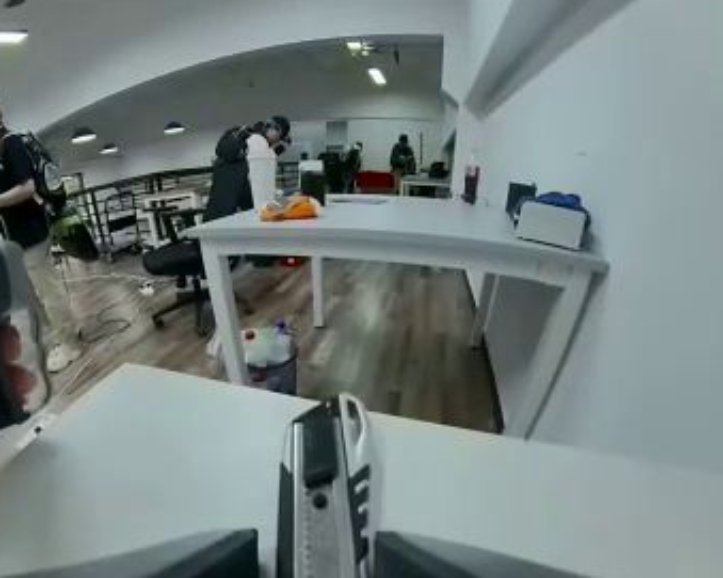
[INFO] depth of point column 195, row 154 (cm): 499
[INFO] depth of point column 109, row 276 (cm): 297
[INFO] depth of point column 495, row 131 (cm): 205
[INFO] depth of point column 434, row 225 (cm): 82
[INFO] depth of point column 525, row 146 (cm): 139
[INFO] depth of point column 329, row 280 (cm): 276
